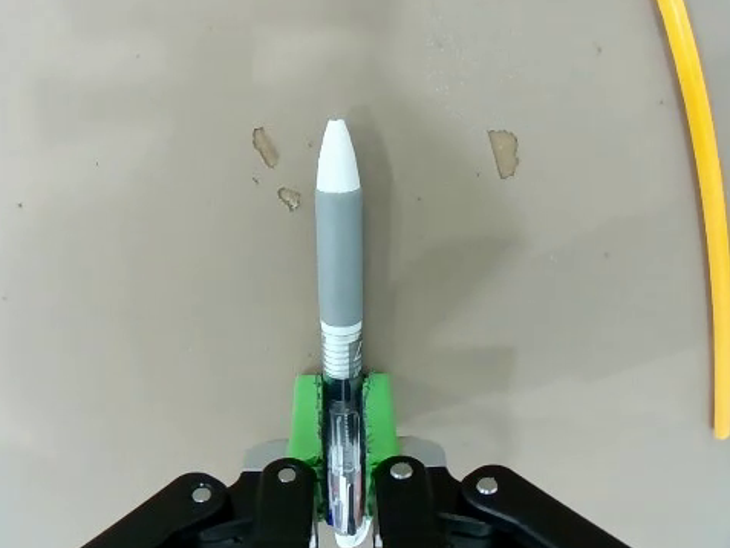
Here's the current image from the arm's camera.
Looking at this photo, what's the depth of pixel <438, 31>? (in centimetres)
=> 12.1 centimetres
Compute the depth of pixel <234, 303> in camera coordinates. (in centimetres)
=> 14.8 centimetres
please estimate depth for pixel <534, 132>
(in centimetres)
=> 13.2 centimetres
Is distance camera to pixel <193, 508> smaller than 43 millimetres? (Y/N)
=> N
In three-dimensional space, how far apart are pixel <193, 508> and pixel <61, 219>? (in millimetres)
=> 89 millimetres
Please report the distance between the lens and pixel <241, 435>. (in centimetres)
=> 16.7 centimetres
